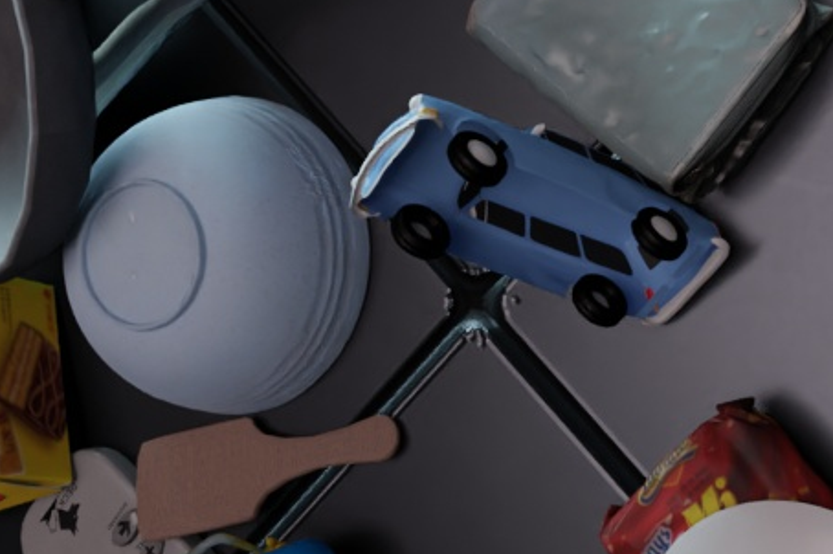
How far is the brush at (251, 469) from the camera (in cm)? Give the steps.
Edge pixels: (135, 497), (401, 433)
Real size across the view ≈ 12.6 cm
Size in pixels = sqrt((401 - 135)^2 + (497 - 433)^2) = 274 px
Focal length ≈ 1680 px
Distance from the camera = focal length * real size / size in pixels = 1680 * 12.6 / 274 = 77.3 cm
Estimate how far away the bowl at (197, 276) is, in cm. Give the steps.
Edge pixels: (217, 97), (215, 416)
Real size across the view ≈ 14.5 cm
Size in pixels = sqrt((217 - 215)^2 + (416 - 97)^2) = 319 px
Distance from the camera = focal length * real size / size in pixels = 1680 * 14.5 / 319 = 76.4 cm
